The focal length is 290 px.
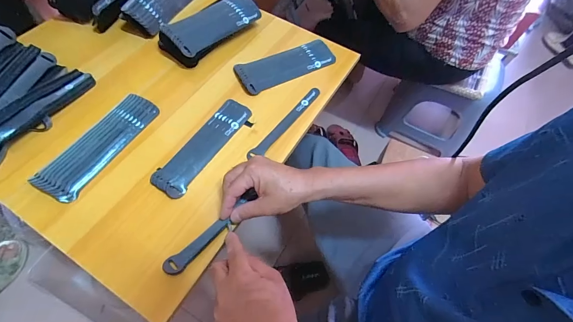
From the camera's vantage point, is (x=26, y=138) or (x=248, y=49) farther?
(x=248, y=49)

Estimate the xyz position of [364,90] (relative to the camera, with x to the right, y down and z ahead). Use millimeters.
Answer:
(336, -302, 1261)

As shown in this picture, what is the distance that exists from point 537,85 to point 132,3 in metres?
1.753

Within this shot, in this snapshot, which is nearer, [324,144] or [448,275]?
[448,275]

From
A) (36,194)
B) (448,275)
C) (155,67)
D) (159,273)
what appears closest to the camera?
(448,275)

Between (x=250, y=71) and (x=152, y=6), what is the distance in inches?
9.84

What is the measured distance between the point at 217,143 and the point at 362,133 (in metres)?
0.756

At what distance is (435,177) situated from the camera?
399 mm

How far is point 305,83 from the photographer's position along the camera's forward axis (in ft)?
1.873

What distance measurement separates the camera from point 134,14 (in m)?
0.570

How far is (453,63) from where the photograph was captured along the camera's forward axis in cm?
74.5

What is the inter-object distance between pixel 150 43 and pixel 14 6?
17.11 inches

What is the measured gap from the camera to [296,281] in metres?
0.834

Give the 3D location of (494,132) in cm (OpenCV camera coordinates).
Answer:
(110.3, -14.9, 155.1)

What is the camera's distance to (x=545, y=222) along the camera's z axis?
0.757 ft

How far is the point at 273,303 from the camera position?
0.315 meters

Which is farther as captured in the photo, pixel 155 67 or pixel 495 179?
pixel 155 67

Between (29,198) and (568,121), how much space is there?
65.6cm

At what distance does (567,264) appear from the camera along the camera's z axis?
19.6 centimetres

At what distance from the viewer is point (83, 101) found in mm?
521

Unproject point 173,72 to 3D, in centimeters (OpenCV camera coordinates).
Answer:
(-21.9, -17.2, 56.6)

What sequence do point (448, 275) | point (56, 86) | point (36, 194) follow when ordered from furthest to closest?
point (56, 86) → point (36, 194) → point (448, 275)

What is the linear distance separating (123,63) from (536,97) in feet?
5.912
